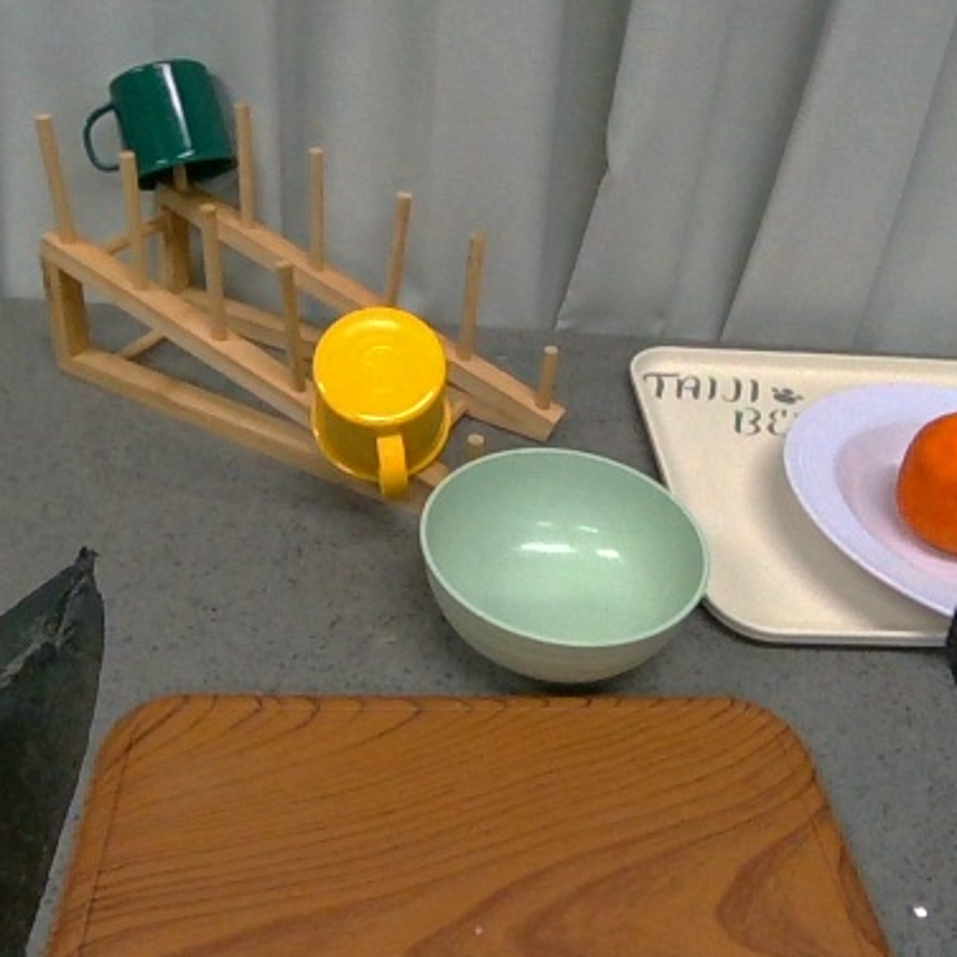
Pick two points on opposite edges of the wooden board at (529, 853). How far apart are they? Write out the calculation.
Real size ≈ 30.4 cm
Opposite edges: (72, 853), (848, 853)
Size in pixels = 848 - 72 = 776 px
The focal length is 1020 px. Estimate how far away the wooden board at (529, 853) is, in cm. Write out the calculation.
Distance from the camera = focal length · real size / size in pixels = 1020 · 30.4 / 776 = 40.0 cm
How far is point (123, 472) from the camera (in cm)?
60.1
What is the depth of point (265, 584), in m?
0.527
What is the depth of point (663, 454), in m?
0.633
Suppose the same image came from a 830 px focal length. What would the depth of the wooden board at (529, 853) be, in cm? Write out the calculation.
Distance from the camera = focal length · real size / size in pixels = 830 · 30.4 / 776 = 32.5 cm
